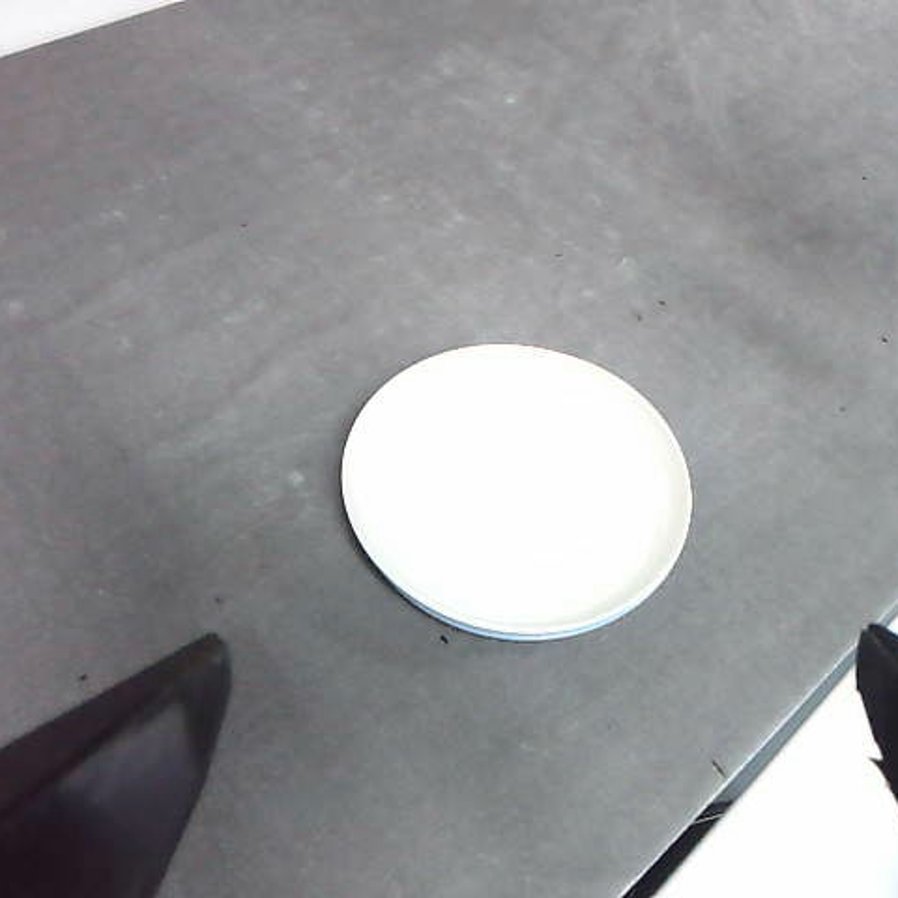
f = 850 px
Question: Which way is the white plate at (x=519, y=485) from the fingertips, left or right, and how far?
Answer: Left by 18 mm.

Question: What's the distance from my viewpoint to the white plate?
Answer: 514 mm.

